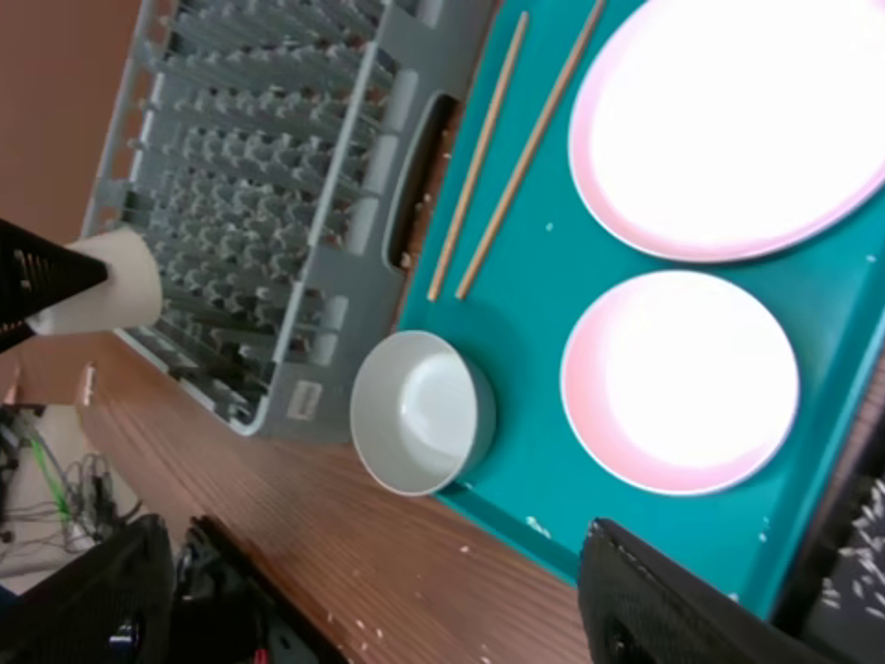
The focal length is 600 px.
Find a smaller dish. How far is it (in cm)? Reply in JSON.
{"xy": [679, 358], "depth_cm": 35.1}
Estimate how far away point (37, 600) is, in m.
0.066
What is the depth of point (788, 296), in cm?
32.8
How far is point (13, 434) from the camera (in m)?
2.980
